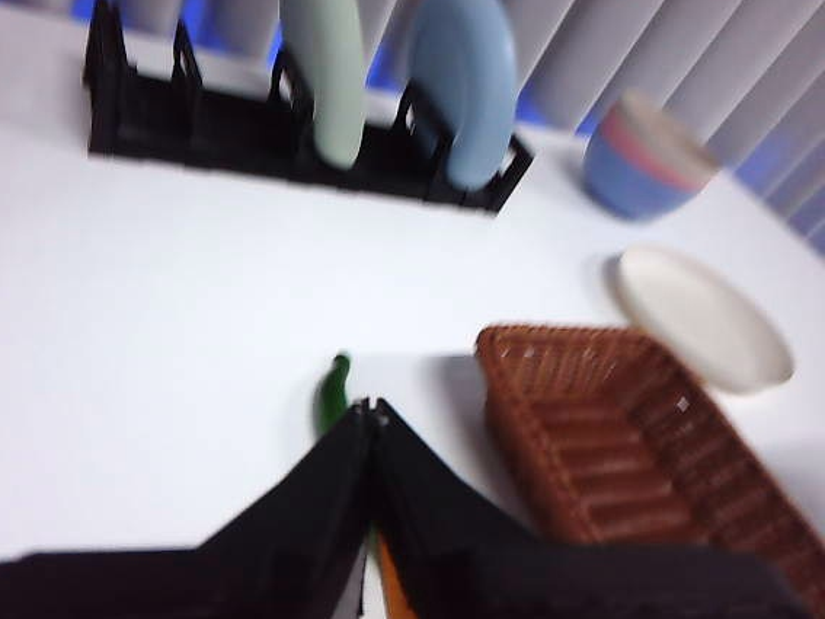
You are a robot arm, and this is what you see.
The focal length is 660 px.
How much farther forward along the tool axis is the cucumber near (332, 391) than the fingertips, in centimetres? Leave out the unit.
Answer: 25.7
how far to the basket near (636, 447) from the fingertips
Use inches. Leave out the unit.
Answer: 16.5
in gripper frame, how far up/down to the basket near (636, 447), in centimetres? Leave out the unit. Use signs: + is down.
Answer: 21.1
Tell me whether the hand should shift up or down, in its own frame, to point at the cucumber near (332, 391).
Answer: down
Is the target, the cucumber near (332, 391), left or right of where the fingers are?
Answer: left
